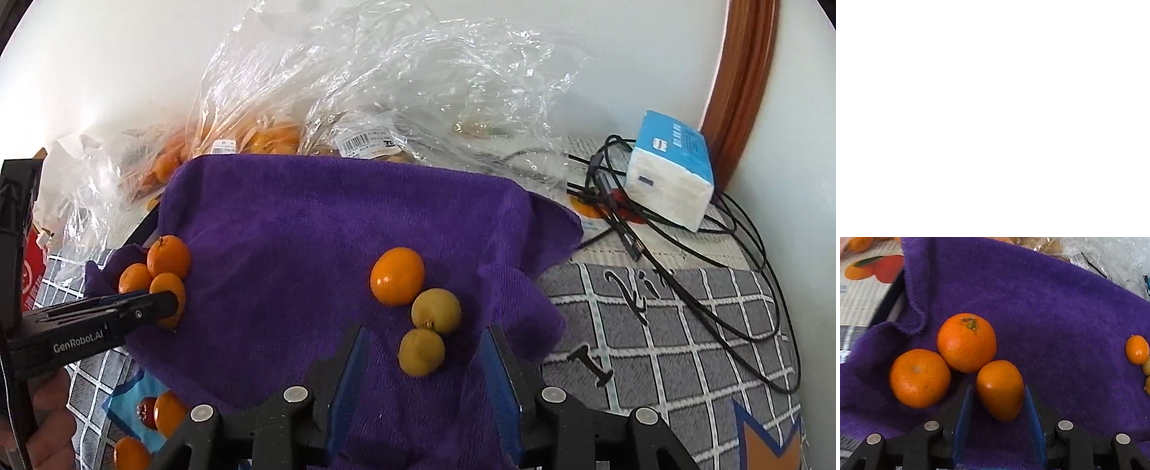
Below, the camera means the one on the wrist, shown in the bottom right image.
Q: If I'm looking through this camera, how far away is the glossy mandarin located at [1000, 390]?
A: 10.9 centimeters
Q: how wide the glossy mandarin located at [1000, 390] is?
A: 2.8 centimeters
